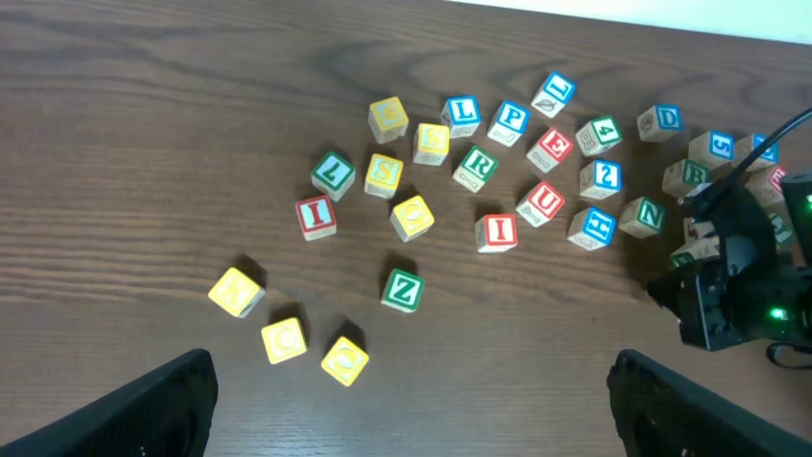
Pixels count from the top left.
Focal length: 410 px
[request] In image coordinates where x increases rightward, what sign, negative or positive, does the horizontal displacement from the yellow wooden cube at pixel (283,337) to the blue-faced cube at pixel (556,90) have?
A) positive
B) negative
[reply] A)
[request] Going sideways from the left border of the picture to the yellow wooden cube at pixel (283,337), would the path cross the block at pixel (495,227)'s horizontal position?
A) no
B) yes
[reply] A)
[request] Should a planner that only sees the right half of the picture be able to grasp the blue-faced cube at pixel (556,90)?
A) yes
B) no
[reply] A)
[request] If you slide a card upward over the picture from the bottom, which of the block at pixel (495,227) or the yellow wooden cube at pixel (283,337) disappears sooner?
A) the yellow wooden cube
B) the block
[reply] A)
